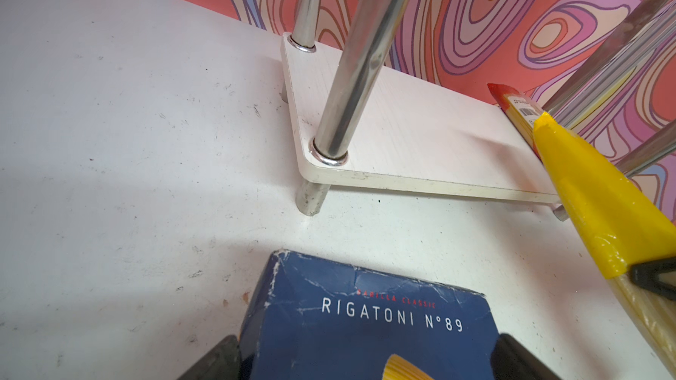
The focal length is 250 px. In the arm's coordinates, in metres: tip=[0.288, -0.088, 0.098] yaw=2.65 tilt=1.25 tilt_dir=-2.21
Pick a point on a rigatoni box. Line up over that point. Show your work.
Rigatoni box: at (354, 357)
Going straight down, the gripper lands at: (341, 368)
Offset right in the picture ≈ 0.007 m
Offset up in the picture ≈ 0.005 m
Picture right, in the arm's axes = (cos(yaw), sin(yaw)) = (cos(2.65), sin(2.65)) = (-0.882, 0.472)
Picture up, in the arm's axes = (-sin(yaw), cos(yaw)) = (-0.472, -0.882)
Move = offset right × picture right + offset up × picture up = 0.007 × (-0.882, 0.472) + 0.005 × (-0.472, -0.882) = (-0.009, -0.001) m
Goal = tip + move = (0.288, -0.088) + (-0.009, -0.001) = (0.279, -0.089) m
Length of the move = √((-0.009)² + (-0.001)²) = 0.009 m
Already lined up (within 0.02 m)? 0.009 < 0.02, so yes
